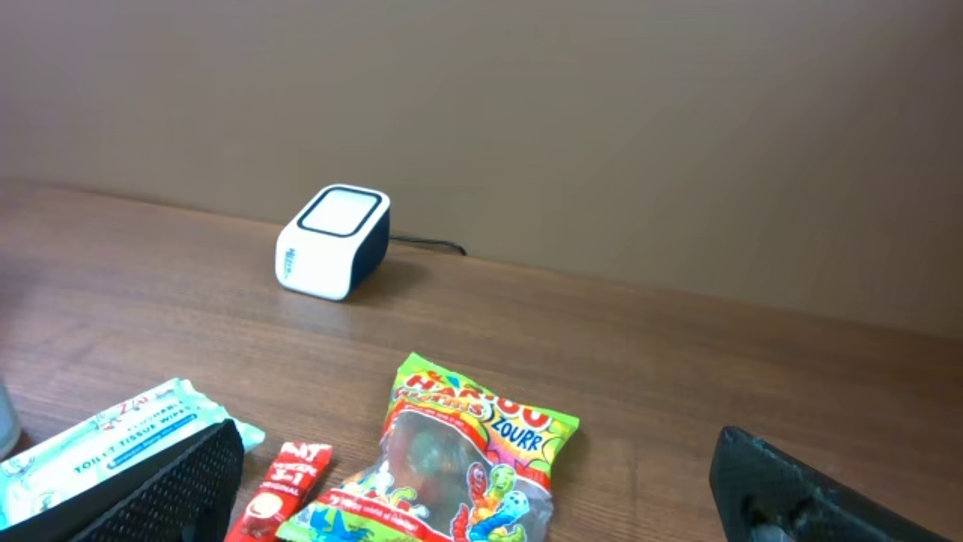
How far am I from the white barcode scanner seen at 333,241, measured at the fingertips?
42.9 cm away.
How far is the red stick sachet seen at 303,459 laterally from where the fingertips are?
11.0 cm to the left, roughly.
How far left or right should I steer the arm to line up with the candy bag seen at 456,488?
Best guess: 1.2 cm to the left.
How far into the scene is the candy bag seen at 456,488, counting from the camera?
Around 27.6 cm.
would 24 cm of forward travel leave the gripper short of the red stick sachet seen at 303,459
Nope
